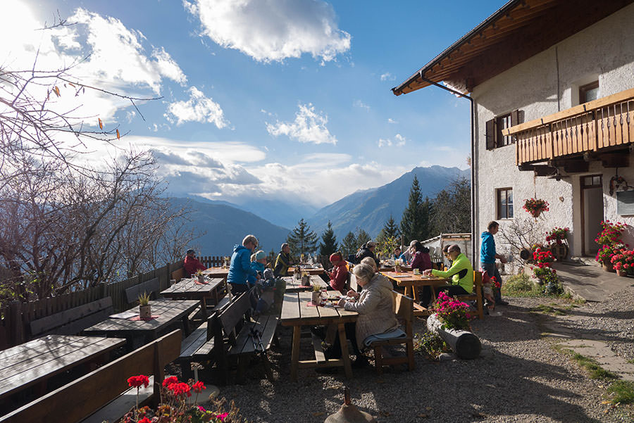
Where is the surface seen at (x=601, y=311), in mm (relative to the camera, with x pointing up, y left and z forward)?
(-2081, -5927, 7762)

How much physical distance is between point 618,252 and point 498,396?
7453 millimetres

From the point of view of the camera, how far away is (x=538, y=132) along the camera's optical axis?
34.9ft

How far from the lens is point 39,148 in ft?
10.4

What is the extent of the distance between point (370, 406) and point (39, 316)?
4589 mm

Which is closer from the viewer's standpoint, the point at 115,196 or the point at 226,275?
the point at 115,196

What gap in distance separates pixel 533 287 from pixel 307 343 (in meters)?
7.73

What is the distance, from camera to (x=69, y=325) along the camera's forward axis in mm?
5527

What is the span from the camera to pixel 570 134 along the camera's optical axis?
9.60 metres

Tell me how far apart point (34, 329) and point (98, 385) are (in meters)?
3.58

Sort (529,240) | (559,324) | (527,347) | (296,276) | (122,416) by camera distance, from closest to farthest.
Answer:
(122,416) < (527,347) < (559,324) < (296,276) < (529,240)

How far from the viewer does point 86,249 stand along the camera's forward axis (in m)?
7.48

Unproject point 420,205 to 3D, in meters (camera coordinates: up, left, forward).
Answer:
(0.97, -15.72, 56.84)

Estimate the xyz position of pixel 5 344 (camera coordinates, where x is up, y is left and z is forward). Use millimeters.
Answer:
(-1711, 3998, 4797)

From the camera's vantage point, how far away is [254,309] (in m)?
6.46

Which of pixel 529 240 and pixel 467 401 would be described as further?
pixel 529 240

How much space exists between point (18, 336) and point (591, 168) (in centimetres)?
1308

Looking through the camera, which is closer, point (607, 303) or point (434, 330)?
point (434, 330)

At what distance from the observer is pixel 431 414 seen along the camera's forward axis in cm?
393

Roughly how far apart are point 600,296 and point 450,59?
366 inches

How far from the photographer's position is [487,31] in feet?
37.2

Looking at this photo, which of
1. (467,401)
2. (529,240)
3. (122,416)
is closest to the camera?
(122,416)

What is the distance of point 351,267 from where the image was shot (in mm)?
9844
